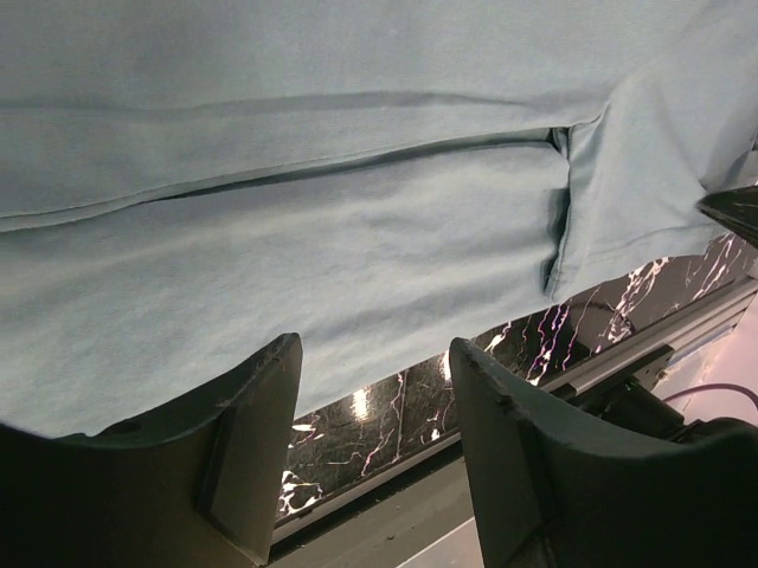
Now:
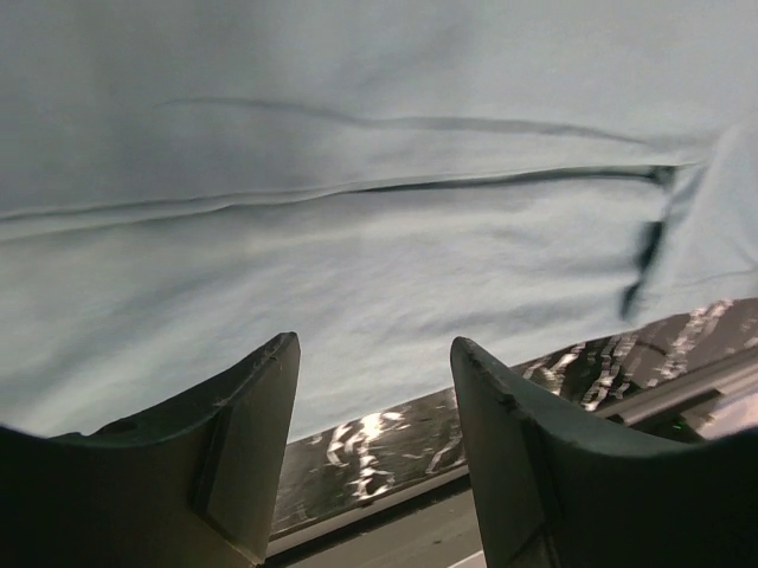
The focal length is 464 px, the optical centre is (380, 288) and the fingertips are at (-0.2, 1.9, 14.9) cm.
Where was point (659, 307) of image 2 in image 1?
[578, 278]
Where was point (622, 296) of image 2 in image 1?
[541, 270]
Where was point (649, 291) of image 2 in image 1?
[565, 263]
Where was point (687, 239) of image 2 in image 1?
[597, 204]
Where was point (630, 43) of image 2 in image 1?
out of view
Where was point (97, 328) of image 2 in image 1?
out of view
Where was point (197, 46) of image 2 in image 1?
out of view
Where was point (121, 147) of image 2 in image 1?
out of view
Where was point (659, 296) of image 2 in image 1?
[575, 267]
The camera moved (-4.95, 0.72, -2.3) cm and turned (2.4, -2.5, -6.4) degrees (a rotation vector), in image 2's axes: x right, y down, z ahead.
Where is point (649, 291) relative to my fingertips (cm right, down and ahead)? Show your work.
In image 1: (565, 263)
Lens distortion: small
With the camera's turn undone = (565, 263) rotated by (-2.4, 2.5, 6.4) degrees = (589, 304)
Parallax in x = 589 - 649 = -60 px
Pixels from centre = 589 - 380 = 209 px
Depth = (focal length × move right - pixels from centre × move ahead) / parallax = (464 × (-4.95) - 209 × (-2.3)) / (-60) = (-2296.8 - (-480.7)) / (-60) = -1816.1 / (-60) = 30.3 cm
Right of the camera ≈ 17.8 cm
Down from the camera ≈ 0.2 cm
Offset = (right, down, depth) - fingertips = (17.8, 0.2, 30.3) - (-0.2, 1.9, 14.9) = (18.0, -1.7, 15.4) cm
Would the fingertips close on that exact spot? no
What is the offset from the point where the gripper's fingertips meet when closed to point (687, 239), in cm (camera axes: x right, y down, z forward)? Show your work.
In image 1: (597, 204)
Lens distortion: small
With the camera's turn undone = (597, 204) rotated by (-2.4, 2.5, 6.4) degrees = (628, 248)
Parallax in x = 628 - 687 = -59 px
Pixels from centre = 628 - 380 = 248 px
Depth = (focal length × move right - pixels from centre × move ahead) / parallax = (464 × (-4.95) - 248 × (-2.3)) / (-59) = (-2296.8 - (-570.4)) / (-59) = -1726.4 / (-59) = 29.3 cm
Right of the camera ≈ 19.7 cm
Down from the camera ≈ -3.1 cm
Offset = (right, down, depth) - fingertips = (19.7, -3.1, 29.3) - (-0.2, 1.9, 14.9) = (19.9, -5.0, 14.4) cm
Would the fingertips close on that exact spot? no
